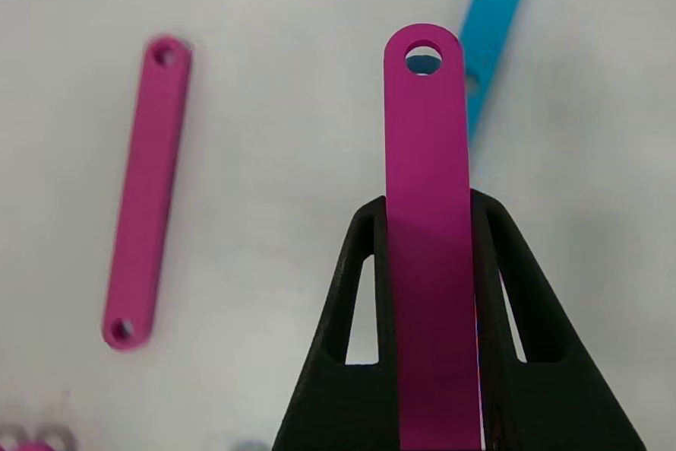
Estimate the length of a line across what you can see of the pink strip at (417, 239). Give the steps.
True size ~ 2.0 cm
Edge pixels: (387, 241), (472, 236)
Size in the image = sqrt((472 - 387)**2 + (241 - 236)**2) = 85 px
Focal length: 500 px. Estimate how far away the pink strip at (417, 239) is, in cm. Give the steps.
Depth = focal length * true size / size in the image = 500 * 2.0 / 85 = 11.8 cm
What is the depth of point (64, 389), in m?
0.200
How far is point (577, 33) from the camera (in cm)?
19.7
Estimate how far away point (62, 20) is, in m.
0.216
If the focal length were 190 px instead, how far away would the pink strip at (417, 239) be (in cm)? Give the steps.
Depth = focal length * true size / size in the image = 190 * 2.0 / 85 = 4.5 cm
